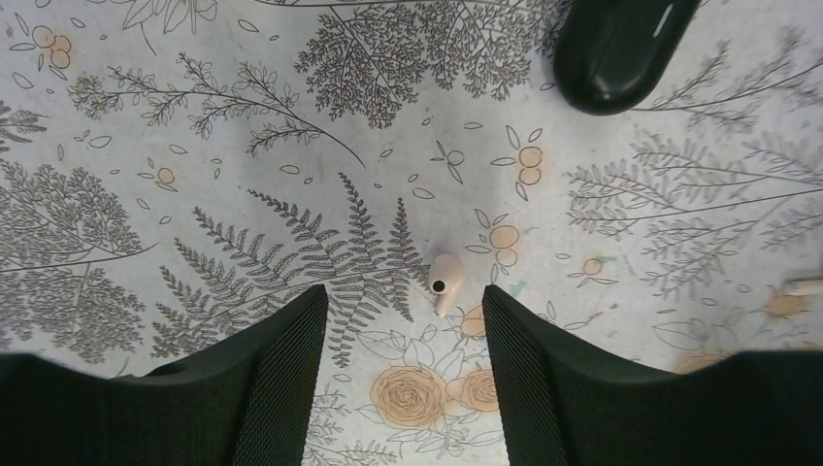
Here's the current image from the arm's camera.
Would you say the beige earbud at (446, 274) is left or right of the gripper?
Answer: Right!
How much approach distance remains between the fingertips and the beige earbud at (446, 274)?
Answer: Approximately 24mm.
